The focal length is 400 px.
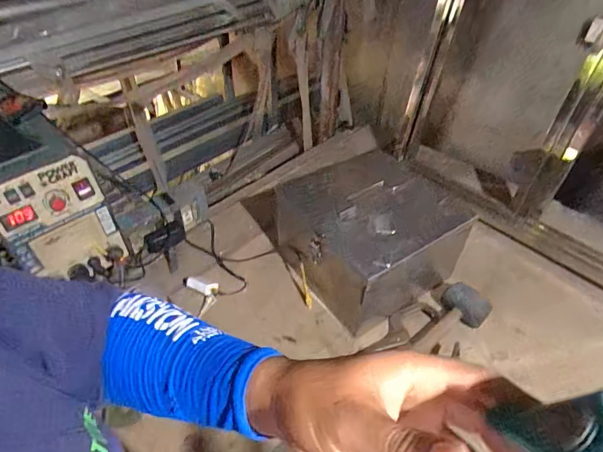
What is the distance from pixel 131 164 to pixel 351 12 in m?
1.036

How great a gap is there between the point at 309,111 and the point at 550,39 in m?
1.056

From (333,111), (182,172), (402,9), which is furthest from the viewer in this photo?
(402,9)

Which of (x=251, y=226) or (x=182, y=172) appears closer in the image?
(x=251, y=226)

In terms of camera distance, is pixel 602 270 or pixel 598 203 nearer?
pixel 602 270

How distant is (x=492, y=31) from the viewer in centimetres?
175.9

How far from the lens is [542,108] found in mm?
1816

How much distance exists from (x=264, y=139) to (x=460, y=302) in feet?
3.621

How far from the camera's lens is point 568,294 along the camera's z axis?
941mm

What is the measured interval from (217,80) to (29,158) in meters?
1.629

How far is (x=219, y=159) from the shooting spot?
63.99 inches

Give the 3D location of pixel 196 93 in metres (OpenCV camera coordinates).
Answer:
(-0.528, -0.666, 2.001)

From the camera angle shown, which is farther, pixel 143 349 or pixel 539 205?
pixel 539 205

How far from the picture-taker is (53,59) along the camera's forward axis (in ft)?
2.513

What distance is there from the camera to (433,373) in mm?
236

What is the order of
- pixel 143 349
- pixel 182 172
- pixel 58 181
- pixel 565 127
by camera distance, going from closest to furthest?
pixel 143 349 → pixel 58 181 → pixel 565 127 → pixel 182 172

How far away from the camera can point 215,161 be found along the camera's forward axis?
1.621 m

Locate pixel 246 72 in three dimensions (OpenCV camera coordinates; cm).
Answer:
(-26.2, -72.5, 188.2)

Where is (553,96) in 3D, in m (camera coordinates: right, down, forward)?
(1.108, -0.567, 1.748)

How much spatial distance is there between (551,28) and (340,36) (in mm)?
872

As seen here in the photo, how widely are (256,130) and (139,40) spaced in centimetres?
93.3

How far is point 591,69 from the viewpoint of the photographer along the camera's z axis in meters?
0.893

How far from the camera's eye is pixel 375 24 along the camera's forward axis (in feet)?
5.346
